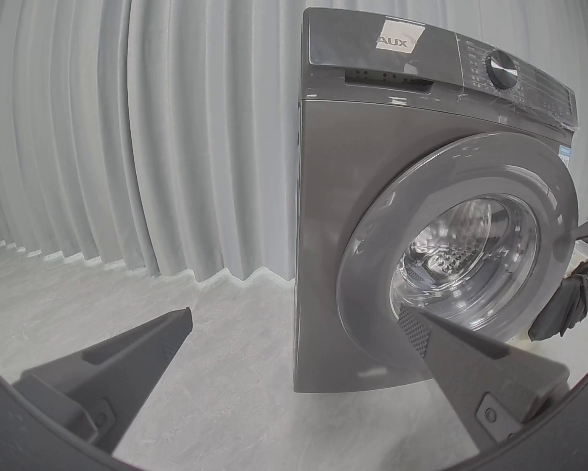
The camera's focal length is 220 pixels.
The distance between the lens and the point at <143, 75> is 577 millimetres.
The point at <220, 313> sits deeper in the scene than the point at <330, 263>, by 496 millimetres.
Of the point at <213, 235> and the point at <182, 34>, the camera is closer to the point at <182, 34>.
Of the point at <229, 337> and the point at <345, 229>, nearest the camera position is the point at <345, 229>.
